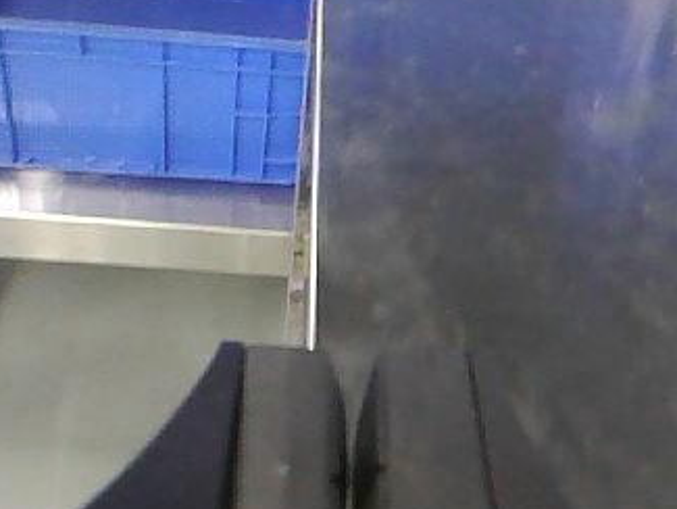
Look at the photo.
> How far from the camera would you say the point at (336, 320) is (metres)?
0.314m
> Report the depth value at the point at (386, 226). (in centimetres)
34.7cm
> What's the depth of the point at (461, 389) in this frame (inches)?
4.2in
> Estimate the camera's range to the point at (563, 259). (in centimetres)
34.7cm
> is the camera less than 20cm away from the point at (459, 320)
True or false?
false
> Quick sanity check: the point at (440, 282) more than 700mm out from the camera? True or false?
false
